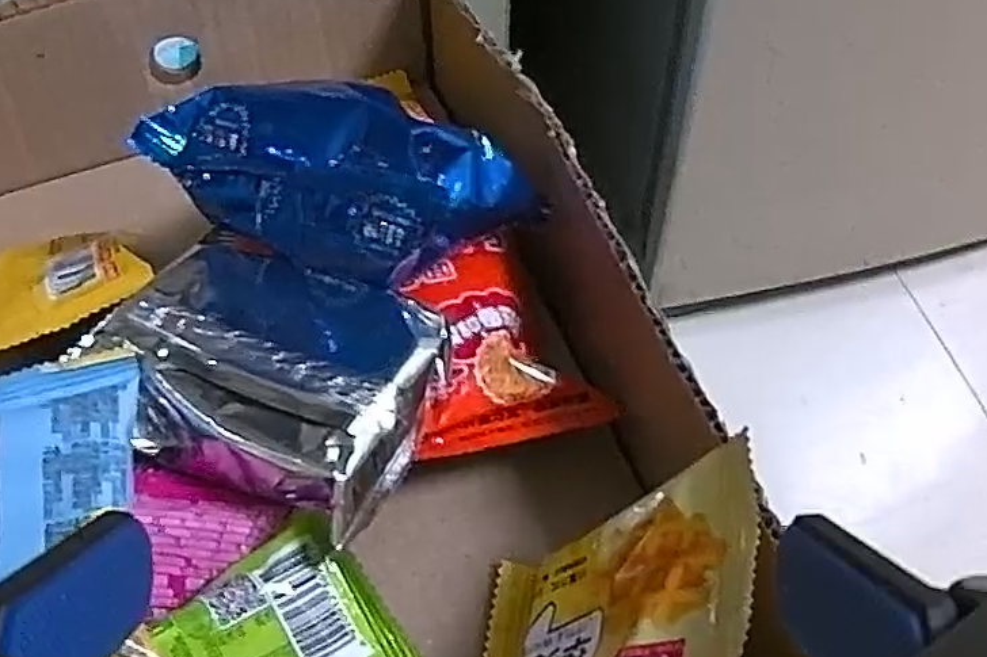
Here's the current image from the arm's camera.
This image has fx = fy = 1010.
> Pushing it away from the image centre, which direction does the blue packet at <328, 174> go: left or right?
Left.
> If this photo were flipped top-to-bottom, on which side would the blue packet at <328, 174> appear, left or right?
Left.
